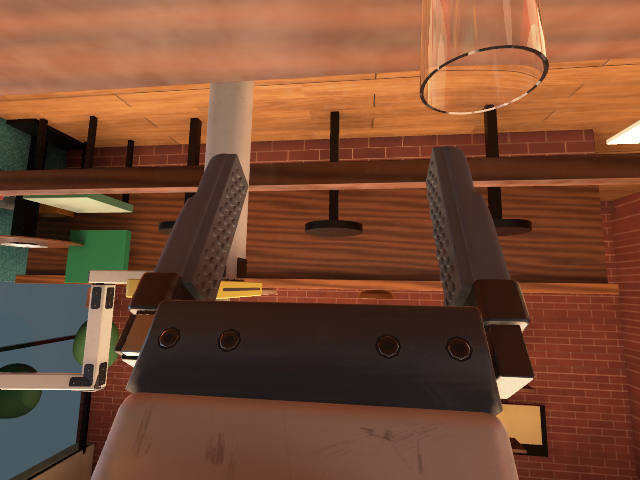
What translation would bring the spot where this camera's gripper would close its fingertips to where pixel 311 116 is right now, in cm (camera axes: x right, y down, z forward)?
(-5.5, -70.4, 189.7)

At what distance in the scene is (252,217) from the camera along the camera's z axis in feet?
7.72

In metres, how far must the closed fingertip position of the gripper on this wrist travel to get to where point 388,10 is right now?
0.20

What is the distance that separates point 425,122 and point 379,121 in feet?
0.92

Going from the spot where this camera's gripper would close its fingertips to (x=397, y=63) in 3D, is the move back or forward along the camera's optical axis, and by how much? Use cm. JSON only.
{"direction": "forward", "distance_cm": 18.8}

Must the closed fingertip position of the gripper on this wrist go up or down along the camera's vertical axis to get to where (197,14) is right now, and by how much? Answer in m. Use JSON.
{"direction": "up", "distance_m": 0.146}

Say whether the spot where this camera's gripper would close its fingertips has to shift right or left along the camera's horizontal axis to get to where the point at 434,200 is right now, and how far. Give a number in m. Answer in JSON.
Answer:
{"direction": "right", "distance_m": 0.033}

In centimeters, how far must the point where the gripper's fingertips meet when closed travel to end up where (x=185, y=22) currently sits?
23.2

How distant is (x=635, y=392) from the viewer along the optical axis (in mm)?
3467

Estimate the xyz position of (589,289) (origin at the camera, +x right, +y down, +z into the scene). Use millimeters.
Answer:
(1569, 288, 1992)

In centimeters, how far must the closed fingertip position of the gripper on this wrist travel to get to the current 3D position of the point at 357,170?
75.0

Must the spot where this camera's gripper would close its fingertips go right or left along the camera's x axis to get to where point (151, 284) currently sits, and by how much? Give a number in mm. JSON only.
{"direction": "left", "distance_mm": 48}

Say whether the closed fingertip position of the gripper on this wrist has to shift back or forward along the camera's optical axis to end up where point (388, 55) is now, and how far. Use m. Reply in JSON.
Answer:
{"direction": "forward", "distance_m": 0.177}

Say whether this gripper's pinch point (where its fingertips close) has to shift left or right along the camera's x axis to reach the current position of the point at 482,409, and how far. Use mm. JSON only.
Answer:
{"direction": "right", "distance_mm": 22}

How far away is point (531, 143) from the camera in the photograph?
2155 mm

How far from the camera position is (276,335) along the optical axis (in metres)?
0.07

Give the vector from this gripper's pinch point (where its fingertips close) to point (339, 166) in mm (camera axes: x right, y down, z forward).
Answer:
(44, -159, 738)

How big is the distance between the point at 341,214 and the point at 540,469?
358.3 cm

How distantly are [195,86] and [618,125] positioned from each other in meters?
2.46

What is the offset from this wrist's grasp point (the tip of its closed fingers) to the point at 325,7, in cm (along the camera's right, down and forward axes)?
(-0.1, -14.5, 12.6)
